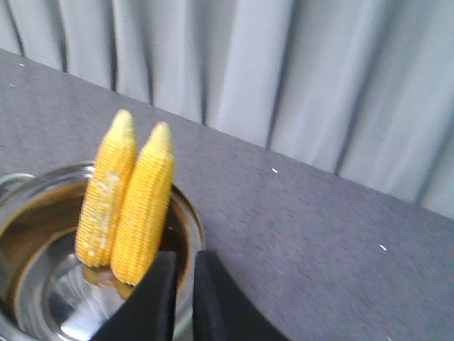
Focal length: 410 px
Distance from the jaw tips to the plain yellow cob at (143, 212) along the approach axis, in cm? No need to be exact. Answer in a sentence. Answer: The axial distance from the jaws to the plain yellow cob at (143, 212) is 30 cm.
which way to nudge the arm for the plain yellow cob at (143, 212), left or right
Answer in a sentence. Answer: Compared with the jaws, the plain yellow cob at (143, 212) is off to the left.
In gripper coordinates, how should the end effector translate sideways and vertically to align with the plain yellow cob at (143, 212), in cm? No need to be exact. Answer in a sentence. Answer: The in-plane displacement from the gripper axis to the plain yellow cob at (143, 212) amounts to 4 cm left and 12 cm down.
